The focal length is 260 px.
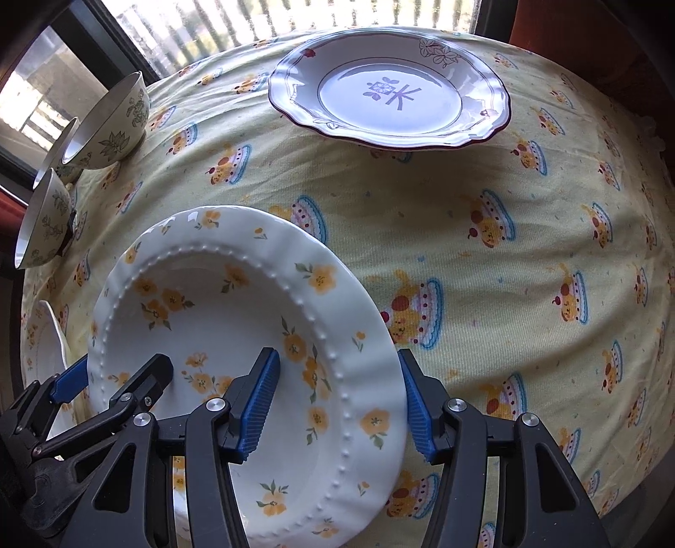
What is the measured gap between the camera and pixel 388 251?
140 millimetres

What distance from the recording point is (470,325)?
12.7 centimetres

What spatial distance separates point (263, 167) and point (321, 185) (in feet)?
0.15

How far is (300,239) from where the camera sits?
4.43 inches

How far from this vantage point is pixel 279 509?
0.334 ft

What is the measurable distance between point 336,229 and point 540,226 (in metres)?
0.14

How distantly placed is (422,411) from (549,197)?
176 millimetres

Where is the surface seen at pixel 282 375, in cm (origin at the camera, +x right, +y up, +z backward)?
(-2.7, -4.5, -12.7)

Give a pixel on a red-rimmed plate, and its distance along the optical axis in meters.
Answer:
(388, 93), 0.158 meters

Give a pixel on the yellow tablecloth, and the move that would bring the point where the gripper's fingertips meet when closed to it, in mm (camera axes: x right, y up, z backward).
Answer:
[527, 253], offset (119, 59, 1)

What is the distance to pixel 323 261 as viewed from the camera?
0.11 m

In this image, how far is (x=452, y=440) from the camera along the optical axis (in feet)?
0.22

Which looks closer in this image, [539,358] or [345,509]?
[345,509]

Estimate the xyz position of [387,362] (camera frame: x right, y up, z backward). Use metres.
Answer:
(0.021, -0.029, -0.098)

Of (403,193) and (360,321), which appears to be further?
(403,193)

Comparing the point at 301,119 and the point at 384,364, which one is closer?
the point at 384,364

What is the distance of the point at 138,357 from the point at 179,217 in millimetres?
97

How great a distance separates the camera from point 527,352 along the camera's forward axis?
0.12 meters

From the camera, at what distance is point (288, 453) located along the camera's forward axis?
11.8cm
